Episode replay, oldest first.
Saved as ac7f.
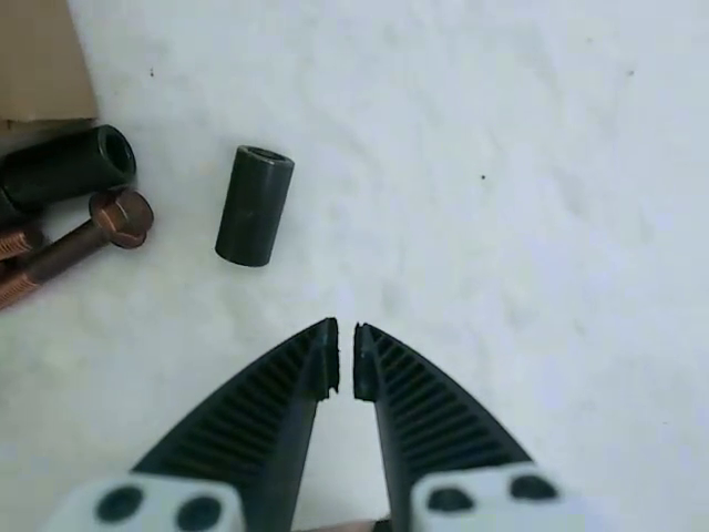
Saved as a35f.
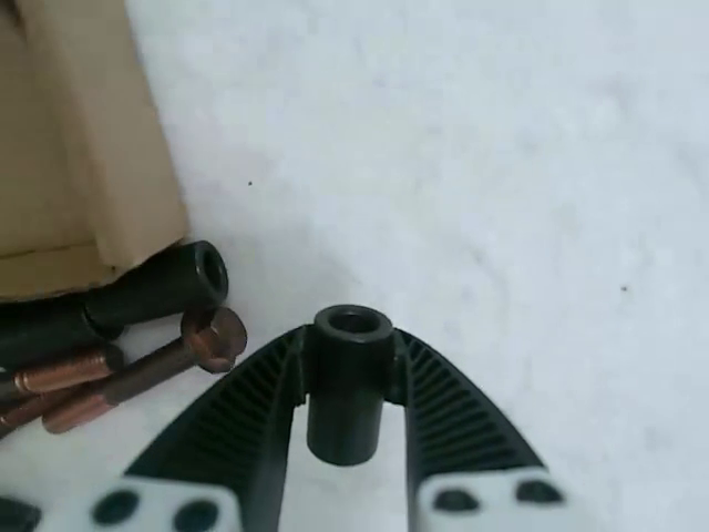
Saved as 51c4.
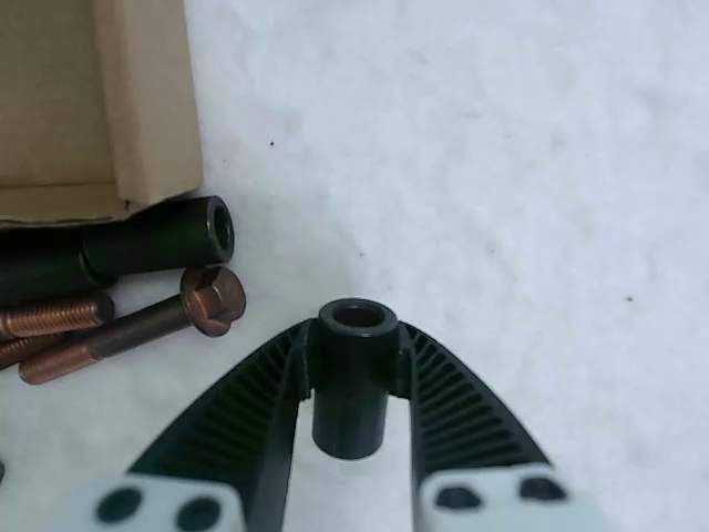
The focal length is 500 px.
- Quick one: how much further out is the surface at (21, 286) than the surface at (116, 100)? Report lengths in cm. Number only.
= 3.2
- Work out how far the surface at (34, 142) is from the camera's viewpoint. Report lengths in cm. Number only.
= 13.4
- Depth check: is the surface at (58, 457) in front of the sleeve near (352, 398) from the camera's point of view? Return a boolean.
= false
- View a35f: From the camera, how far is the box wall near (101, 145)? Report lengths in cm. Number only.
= 10.8
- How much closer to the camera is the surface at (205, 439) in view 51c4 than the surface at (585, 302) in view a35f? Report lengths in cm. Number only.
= 5.0
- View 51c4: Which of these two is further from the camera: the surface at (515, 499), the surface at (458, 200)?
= surface at (458, 200)
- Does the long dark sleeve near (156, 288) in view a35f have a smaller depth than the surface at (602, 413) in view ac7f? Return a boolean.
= true
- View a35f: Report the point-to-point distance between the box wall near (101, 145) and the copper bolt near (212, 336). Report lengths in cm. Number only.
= 5.5
